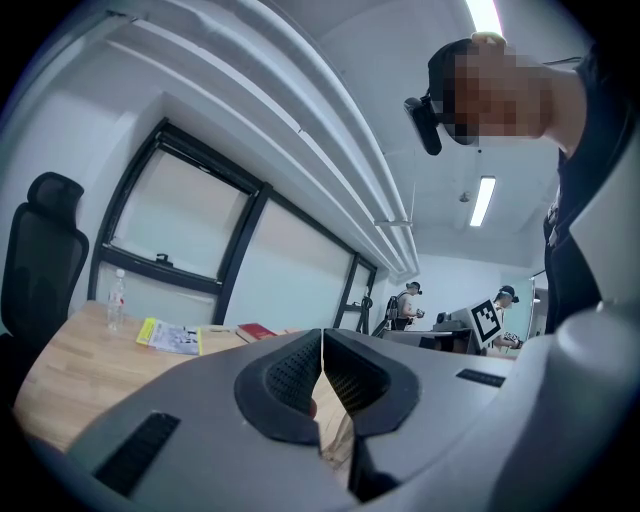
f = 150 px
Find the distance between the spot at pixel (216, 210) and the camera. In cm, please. 97.0 centimetres
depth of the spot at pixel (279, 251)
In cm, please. 143.5 centimetres
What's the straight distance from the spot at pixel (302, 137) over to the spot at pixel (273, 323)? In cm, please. 165.1 centimetres
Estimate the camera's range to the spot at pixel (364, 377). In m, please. 0.065 metres
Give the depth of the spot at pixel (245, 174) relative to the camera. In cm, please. 103.7 centimetres
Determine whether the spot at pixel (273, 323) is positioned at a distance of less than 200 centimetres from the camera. Yes
